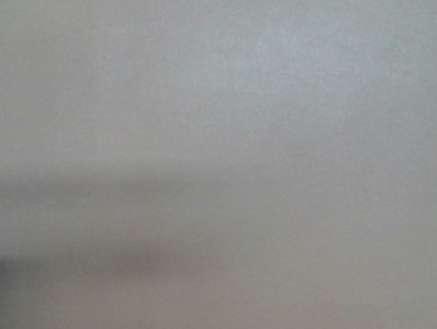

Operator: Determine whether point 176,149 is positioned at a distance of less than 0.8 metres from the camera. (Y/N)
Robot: Y
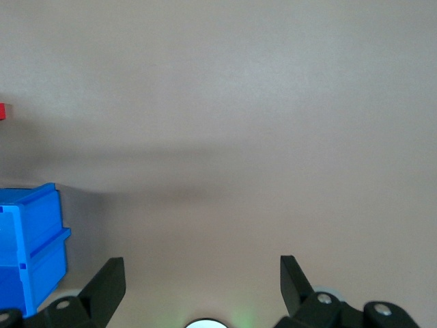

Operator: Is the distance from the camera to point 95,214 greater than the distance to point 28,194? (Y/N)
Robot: Y
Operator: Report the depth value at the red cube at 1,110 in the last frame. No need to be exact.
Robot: 0.58 metres
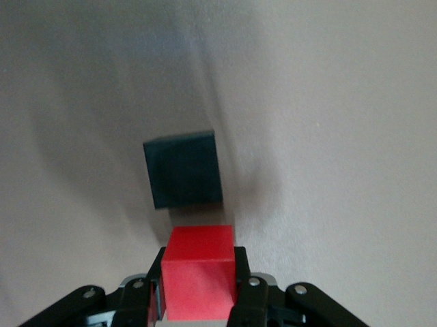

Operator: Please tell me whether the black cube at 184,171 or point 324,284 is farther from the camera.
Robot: point 324,284
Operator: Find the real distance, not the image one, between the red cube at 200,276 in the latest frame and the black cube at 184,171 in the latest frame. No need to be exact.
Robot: 0.05 metres
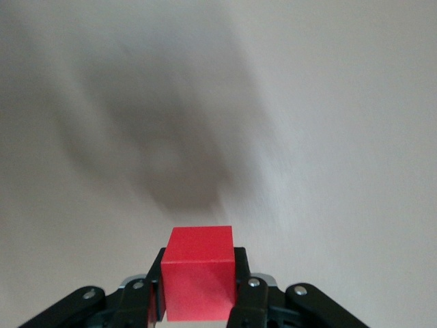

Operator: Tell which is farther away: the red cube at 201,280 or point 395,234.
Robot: point 395,234
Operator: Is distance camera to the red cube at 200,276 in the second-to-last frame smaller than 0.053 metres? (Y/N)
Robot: N
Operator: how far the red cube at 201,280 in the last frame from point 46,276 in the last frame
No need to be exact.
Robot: 0.18 metres
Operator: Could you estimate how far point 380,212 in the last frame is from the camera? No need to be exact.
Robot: 0.21 metres
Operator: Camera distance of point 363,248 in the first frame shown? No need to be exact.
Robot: 0.61 metres
